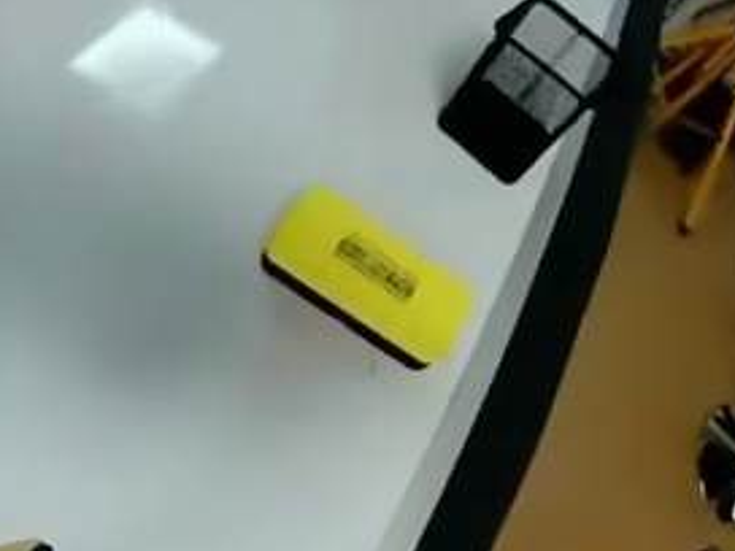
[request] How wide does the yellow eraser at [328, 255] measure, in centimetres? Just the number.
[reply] 5.3
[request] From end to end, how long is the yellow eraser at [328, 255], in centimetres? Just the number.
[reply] 11.2
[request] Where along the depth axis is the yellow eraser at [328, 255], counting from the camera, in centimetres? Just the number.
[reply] 29.2
